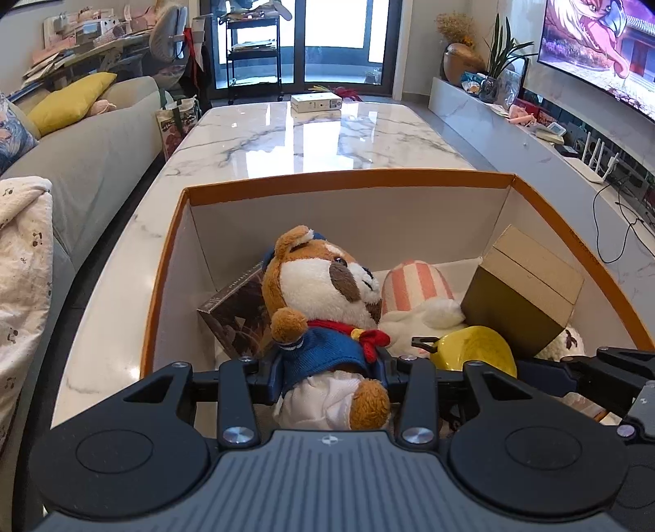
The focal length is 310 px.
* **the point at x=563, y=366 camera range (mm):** 116
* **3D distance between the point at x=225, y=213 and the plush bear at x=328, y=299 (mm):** 128
